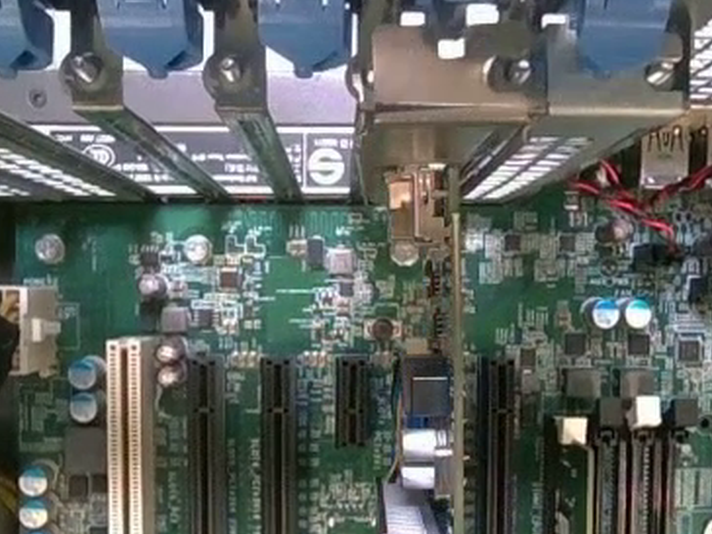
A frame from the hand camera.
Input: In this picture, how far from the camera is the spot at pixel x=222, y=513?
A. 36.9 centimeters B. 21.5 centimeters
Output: B. 21.5 centimeters
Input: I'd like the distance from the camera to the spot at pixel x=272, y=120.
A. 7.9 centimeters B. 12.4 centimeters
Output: B. 12.4 centimeters
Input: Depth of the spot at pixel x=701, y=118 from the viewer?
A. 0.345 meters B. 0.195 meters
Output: B. 0.195 meters
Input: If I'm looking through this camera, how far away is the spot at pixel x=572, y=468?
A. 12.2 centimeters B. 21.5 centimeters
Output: B. 21.5 centimeters
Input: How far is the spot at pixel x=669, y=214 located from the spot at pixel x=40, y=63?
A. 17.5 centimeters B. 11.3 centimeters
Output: A. 17.5 centimeters
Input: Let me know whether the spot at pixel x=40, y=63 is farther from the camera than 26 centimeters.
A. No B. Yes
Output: A. No
